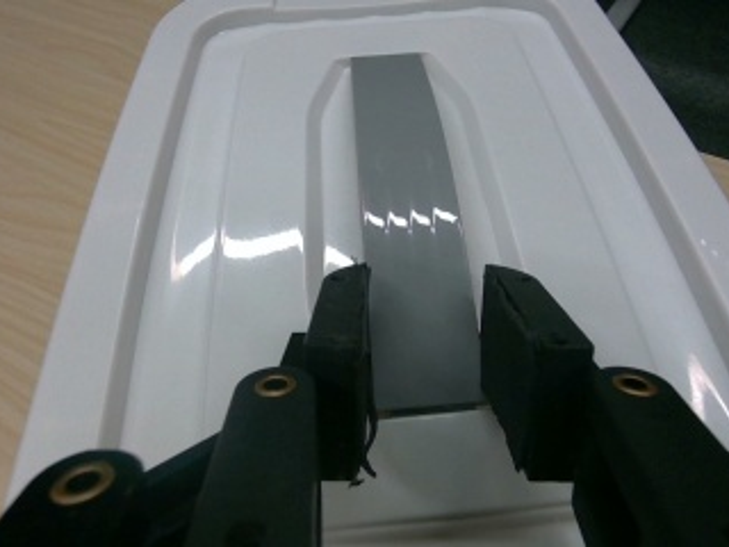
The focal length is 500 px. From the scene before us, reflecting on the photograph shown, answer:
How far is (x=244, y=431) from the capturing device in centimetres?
6.1

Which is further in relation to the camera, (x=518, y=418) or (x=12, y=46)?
(x=12, y=46)

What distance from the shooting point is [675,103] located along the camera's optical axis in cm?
127.5

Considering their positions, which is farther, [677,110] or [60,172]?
[677,110]

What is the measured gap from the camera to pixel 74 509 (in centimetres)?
5.3

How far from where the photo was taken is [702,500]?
0.048 meters

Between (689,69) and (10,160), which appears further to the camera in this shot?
(689,69)

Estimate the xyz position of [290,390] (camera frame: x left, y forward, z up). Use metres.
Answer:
(0.010, 0.069, -0.016)

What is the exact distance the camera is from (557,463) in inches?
3.08

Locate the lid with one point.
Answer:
(244, 245)

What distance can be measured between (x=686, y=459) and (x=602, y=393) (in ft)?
0.046

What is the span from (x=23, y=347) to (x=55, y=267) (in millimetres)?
51

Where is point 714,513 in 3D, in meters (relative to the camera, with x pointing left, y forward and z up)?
(-0.034, 0.046, -0.023)

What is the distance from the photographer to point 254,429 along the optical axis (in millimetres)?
61

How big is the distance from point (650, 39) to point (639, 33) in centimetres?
4.4

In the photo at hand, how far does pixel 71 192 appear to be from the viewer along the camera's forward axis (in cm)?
33.0

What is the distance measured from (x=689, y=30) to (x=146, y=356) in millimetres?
1835

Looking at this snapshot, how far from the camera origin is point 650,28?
147.3 cm
